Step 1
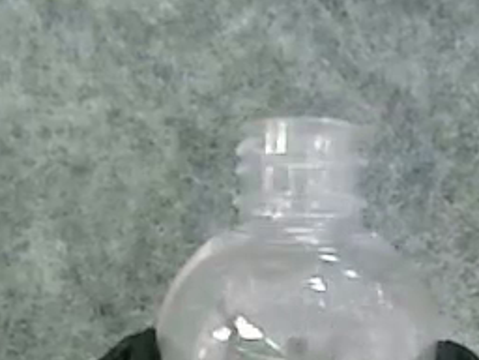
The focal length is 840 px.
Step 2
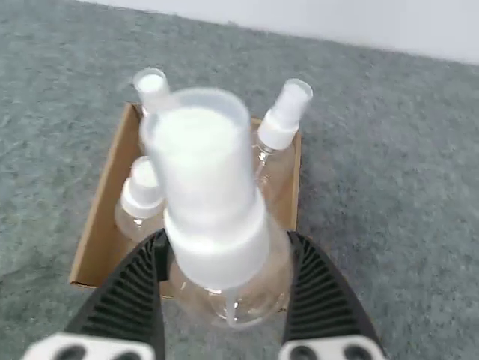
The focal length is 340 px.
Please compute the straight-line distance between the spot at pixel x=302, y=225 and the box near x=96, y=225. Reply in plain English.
It comes to 18.9 centimeters.
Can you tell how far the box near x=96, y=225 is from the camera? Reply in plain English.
Looks like 28.9 centimeters.
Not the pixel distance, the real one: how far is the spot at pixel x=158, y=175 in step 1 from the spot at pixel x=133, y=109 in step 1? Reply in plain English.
Best guess: 1.2 centimeters.
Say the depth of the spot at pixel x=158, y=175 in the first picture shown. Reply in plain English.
It's 15.4 centimeters away.
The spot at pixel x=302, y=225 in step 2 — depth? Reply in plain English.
I'd say 33.2 centimeters.
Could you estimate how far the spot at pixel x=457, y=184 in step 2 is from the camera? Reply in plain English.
Looks like 36.6 centimeters.
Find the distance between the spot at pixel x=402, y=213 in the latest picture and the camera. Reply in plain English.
Maybe 34.6 centimeters.
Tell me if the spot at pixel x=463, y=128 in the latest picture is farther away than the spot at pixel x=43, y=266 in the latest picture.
yes
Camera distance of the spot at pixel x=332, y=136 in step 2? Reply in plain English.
Looks like 38.3 centimeters.
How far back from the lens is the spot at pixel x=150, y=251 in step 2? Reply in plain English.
I'd say 11.3 centimeters.
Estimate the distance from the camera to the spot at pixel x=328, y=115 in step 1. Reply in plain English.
It's 15.5 centimeters away.
